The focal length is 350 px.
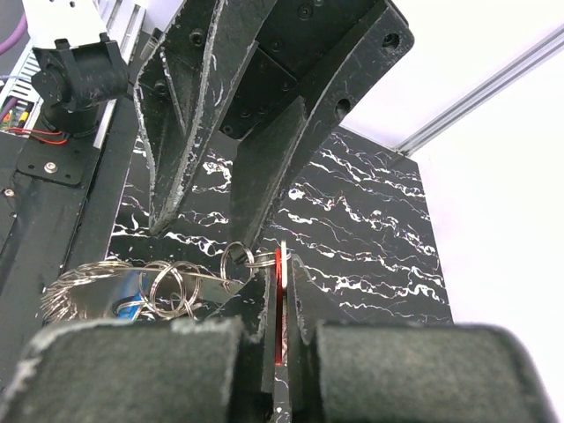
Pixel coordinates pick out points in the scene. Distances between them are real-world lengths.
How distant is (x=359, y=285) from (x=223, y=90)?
0.575m

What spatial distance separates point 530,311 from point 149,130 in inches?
28.85

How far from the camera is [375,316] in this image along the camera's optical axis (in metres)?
0.636

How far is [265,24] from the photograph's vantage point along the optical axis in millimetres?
147

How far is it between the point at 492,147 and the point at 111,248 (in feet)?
2.592

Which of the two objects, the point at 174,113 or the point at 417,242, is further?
the point at 417,242

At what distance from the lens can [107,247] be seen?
444 millimetres

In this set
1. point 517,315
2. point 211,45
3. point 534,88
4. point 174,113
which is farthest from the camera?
point 534,88

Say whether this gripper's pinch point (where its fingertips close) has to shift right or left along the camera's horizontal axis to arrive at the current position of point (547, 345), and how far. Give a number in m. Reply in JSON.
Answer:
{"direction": "right", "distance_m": 0.027}

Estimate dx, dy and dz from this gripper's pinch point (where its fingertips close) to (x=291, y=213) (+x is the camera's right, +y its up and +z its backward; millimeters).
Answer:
(12, 22, -482)

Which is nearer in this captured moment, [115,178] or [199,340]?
[199,340]

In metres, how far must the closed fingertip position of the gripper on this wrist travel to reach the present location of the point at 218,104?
0.068

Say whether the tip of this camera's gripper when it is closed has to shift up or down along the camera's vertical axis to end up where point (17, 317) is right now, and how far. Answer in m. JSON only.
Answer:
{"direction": "down", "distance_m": 0.090}

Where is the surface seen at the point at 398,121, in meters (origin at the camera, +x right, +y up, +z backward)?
(0.298, 0.247, -0.905)

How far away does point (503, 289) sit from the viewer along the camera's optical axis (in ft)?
2.233

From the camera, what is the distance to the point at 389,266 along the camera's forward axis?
28.12 inches

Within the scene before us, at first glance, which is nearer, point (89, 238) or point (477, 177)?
point (89, 238)

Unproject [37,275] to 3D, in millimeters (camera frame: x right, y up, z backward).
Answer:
(-282, -68, -388)

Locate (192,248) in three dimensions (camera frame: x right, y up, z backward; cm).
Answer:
(-13.5, -4.8, -50.3)

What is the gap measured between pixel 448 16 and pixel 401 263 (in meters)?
0.498

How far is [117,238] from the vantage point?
1.487 feet

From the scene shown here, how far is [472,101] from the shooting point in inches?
32.03

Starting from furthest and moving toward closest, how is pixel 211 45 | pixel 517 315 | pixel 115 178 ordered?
1. pixel 517 315
2. pixel 115 178
3. pixel 211 45

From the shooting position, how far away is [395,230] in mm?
777

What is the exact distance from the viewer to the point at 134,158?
51.4cm

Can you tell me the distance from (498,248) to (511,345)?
797 millimetres

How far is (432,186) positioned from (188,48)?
86.3cm
